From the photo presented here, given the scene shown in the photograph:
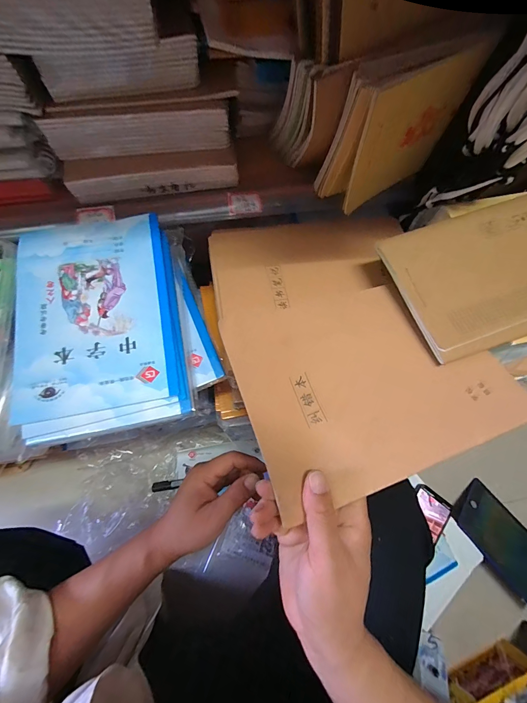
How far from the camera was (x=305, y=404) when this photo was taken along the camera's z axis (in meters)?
0.272

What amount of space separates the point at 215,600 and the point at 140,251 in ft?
2.094

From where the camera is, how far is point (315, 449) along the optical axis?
0.256 meters

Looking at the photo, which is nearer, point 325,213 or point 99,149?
point 99,149

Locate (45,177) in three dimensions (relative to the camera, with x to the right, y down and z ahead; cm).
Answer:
(-23.2, -18.5, 31.8)

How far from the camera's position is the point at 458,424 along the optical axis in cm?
27.0

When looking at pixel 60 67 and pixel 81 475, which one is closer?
pixel 60 67

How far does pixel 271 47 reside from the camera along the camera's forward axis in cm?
26.0

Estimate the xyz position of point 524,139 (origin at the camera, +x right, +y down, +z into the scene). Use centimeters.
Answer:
(23.1, -18.8, 27.0)

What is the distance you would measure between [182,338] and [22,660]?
0.953 ft

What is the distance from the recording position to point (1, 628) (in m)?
0.252

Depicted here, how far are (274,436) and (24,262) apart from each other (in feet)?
0.974

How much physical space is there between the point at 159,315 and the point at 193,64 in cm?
23.6

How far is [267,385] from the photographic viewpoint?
0.268 m

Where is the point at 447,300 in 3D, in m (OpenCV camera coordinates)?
(0.185, -0.051, 0.305)

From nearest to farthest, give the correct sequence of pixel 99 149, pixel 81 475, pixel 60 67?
pixel 60 67
pixel 99 149
pixel 81 475

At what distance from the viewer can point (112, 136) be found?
0.315 metres

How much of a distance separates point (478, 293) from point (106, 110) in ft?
1.352

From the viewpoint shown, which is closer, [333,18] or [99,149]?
[333,18]

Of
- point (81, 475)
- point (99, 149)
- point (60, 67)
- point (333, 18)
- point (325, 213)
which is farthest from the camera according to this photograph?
point (81, 475)

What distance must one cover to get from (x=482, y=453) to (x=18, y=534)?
87.1cm

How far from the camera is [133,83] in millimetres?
278

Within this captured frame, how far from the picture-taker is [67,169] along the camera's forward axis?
0.323m
